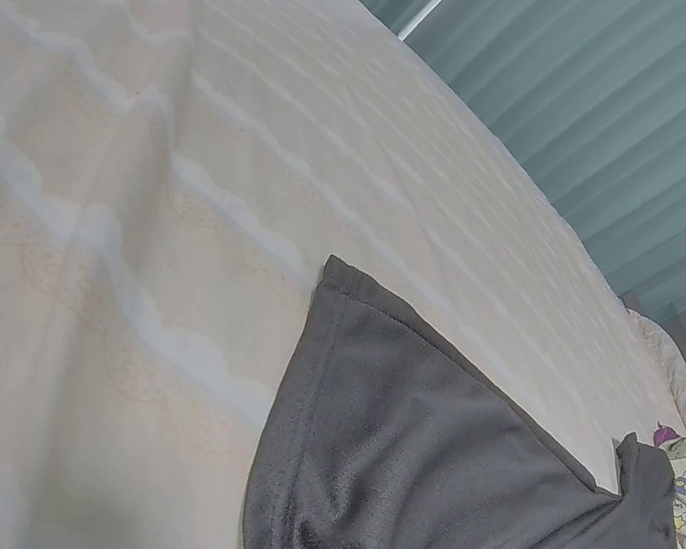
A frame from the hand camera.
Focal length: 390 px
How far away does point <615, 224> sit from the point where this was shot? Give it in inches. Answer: 56.4 in
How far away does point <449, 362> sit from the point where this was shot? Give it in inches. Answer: 8.7 in
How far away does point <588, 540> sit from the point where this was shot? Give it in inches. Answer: 8.0 in
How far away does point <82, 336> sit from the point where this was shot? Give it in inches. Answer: 4.2 in
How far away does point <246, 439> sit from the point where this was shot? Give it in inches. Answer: 4.8 in
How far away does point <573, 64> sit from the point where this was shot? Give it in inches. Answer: 48.5 in
